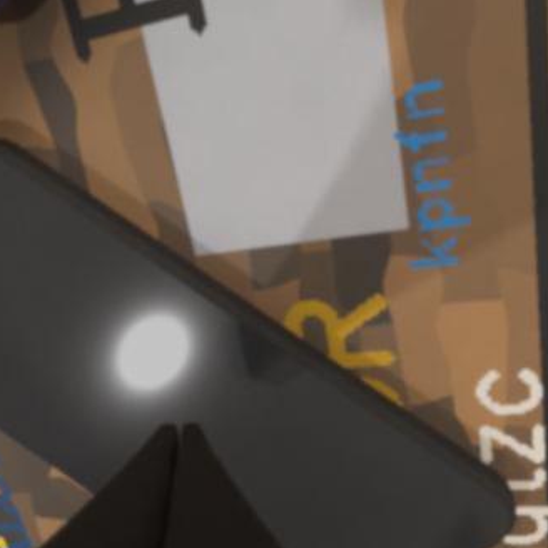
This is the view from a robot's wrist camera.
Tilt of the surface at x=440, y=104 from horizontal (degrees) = 0°
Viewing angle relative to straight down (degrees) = 23°
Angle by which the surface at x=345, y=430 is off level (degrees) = 0°
